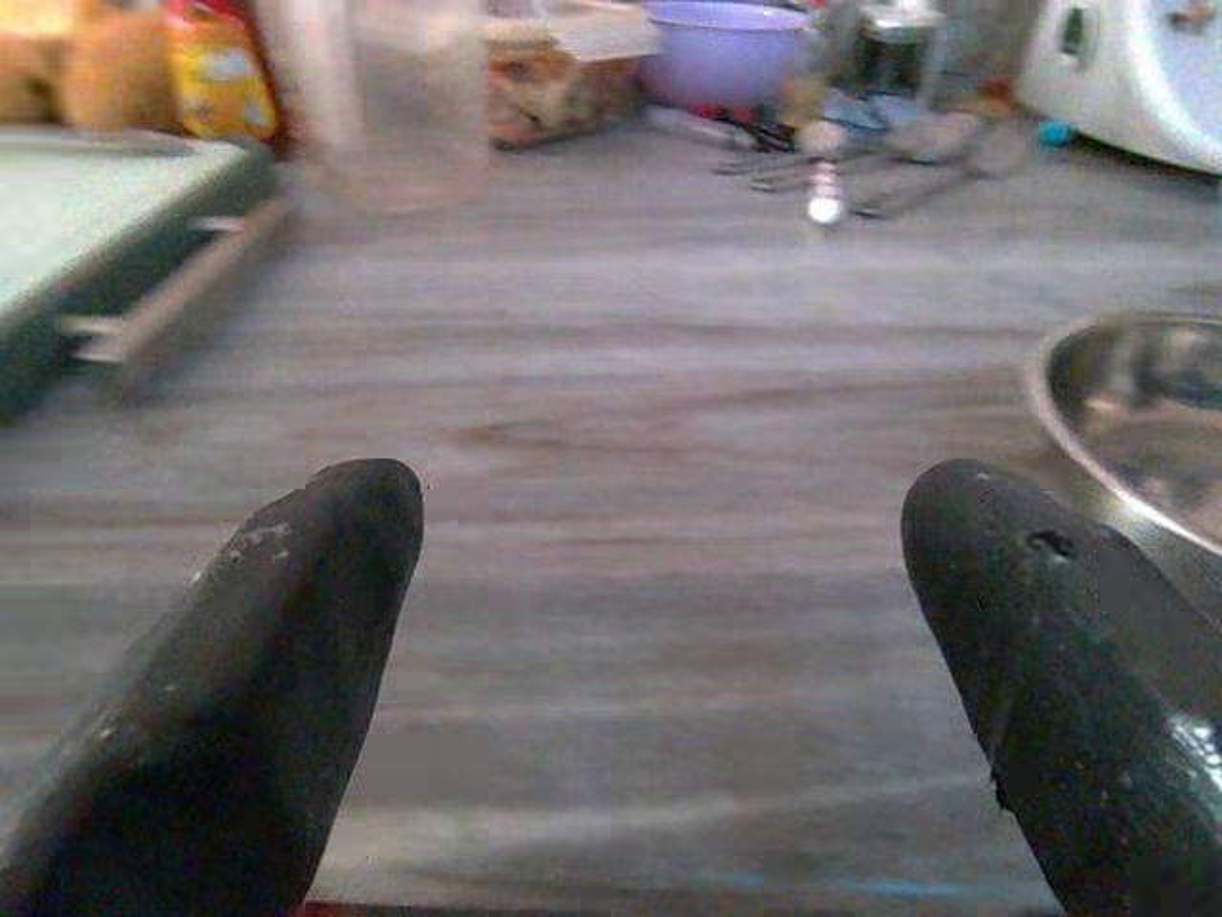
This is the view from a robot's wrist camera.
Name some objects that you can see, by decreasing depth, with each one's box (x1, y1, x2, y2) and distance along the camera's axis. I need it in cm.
metal spoon: [855, 122, 1033, 218]; 51.5 cm
plastic food container: [485, 10, 638, 149]; 44.3 cm
white appliance: [1018, 0, 1222, 176]; 44.1 cm
metal spoon: [0, 126, 193, 157]; 37.0 cm
clear plastic container: [273, 0, 489, 212]; 34.5 cm

